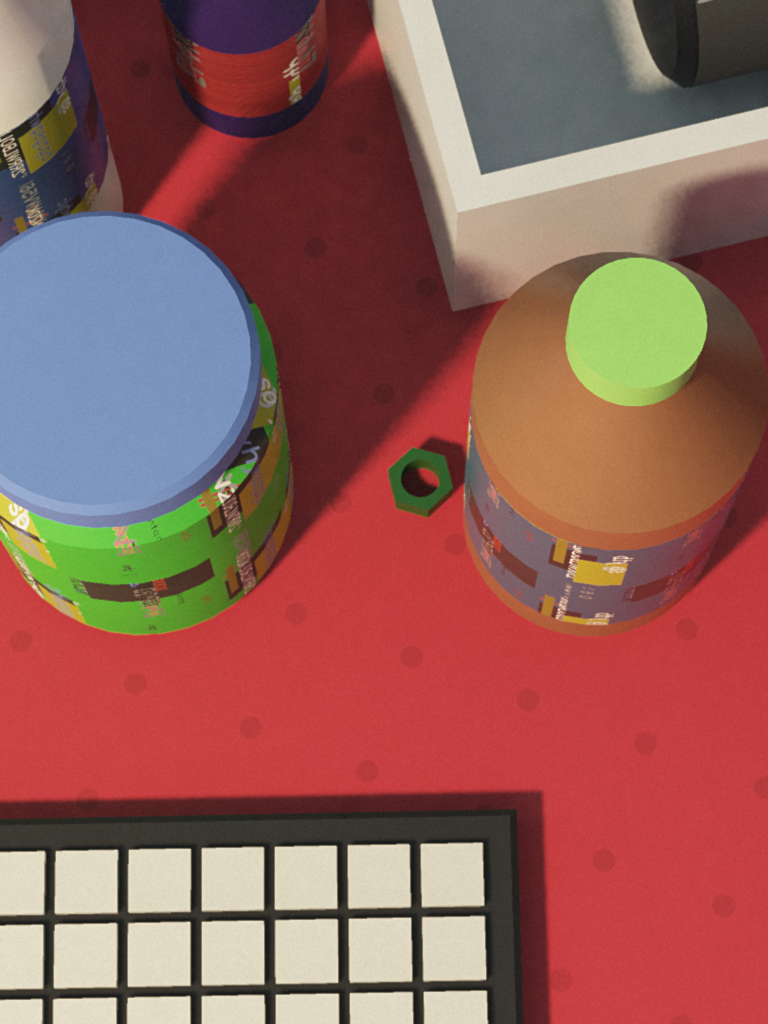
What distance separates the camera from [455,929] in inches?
26.69

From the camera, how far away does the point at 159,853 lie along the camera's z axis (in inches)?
26.92

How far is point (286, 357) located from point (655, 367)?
189 mm

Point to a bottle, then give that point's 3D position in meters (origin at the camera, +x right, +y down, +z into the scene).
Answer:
(608,440), at (0.051, -0.016, 0.592)

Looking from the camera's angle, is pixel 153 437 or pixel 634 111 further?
pixel 634 111

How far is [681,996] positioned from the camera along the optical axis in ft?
2.263

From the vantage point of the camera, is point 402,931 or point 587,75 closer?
point 402,931

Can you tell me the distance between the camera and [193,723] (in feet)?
2.329

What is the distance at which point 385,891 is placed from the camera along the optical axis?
681mm

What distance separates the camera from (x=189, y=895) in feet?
2.234

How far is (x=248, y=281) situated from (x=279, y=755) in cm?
13.6

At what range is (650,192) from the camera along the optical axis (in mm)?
689

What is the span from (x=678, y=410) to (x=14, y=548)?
0.581 ft

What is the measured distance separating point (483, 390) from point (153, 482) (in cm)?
8.0

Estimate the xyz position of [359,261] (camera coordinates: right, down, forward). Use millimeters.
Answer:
(-7, -71, 745)

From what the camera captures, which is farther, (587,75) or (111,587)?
(587,75)

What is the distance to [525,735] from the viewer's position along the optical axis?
0.708 metres

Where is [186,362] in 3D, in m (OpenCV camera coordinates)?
(-0.046, -0.035, 0.611)
